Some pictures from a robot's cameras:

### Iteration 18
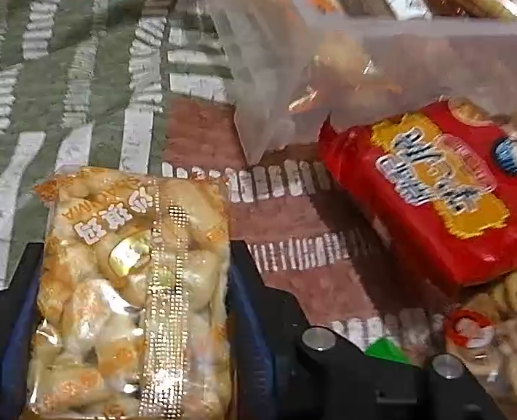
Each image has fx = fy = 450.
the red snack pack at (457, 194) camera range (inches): 5.8

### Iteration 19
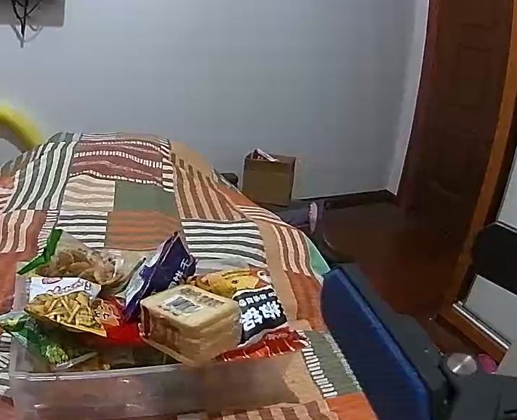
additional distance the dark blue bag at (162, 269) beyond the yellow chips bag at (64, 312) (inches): 3.1
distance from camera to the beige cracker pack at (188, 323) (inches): 13.0
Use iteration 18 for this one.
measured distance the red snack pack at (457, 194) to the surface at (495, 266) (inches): 1.2
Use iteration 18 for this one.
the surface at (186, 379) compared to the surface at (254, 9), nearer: surface at (186, 379)
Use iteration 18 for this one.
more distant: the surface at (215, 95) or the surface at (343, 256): surface at (215, 95)
